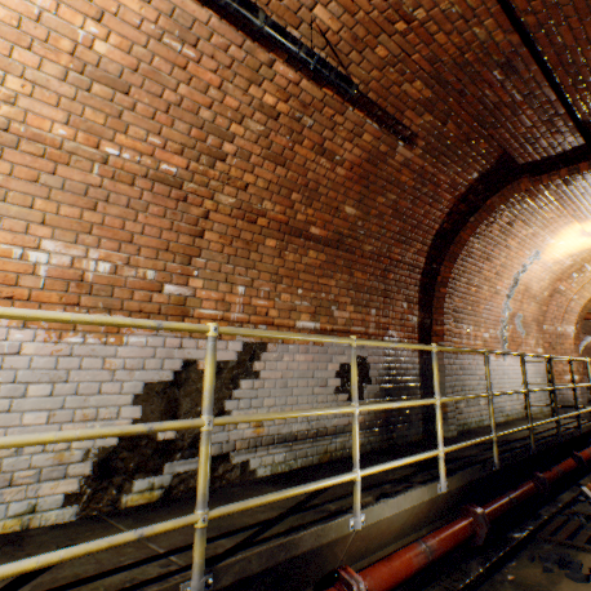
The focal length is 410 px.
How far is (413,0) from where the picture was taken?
2.98 metres

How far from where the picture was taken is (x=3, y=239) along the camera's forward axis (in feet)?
9.75

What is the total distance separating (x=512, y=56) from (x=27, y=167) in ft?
13.3

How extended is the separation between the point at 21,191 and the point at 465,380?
22.9ft

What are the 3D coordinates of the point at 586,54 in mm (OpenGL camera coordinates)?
(2650, 2191, -3428)

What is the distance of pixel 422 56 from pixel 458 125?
54.4 inches

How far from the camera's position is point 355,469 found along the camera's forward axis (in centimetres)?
306

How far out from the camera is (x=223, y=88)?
3478 millimetres

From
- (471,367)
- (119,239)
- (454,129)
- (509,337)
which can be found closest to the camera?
(119,239)

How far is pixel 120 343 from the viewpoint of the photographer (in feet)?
11.3

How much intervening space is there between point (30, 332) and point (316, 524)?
7.74 feet

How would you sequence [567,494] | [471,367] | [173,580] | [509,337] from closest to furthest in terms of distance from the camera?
[173,580], [567,494], [471,367], [509,337]

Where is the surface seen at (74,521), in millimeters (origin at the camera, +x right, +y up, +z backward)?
(-1489, -1532, -3048)

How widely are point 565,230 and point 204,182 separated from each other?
24.9ft

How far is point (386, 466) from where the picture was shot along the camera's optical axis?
10.8 ft

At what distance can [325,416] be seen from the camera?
489 centimetres

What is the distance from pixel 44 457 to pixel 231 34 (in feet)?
11.1

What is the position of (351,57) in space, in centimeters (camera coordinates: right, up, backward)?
(52, 217, -361)

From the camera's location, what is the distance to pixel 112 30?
291 cm

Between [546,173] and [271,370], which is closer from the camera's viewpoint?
[271,370]

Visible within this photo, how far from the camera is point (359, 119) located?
13.8ft

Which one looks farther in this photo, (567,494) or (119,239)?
(567,494)

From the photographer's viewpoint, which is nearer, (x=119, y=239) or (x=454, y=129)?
(x=119, y=239)
